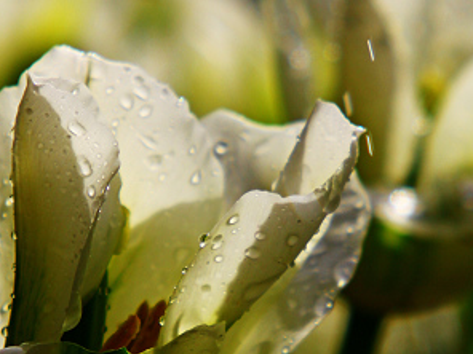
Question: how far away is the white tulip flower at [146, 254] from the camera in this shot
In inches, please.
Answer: about 11.5 in

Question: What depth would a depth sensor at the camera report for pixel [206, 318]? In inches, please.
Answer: about 10.9 in

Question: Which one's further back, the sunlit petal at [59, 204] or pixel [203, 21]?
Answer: pixel [203, 21]

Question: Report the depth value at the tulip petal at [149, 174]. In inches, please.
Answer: about 11.5 in

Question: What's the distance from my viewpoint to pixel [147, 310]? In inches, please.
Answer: about 11.5 in

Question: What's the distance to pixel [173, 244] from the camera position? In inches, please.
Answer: about 11.4 in

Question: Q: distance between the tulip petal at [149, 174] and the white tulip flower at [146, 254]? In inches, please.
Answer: about 0.5 in

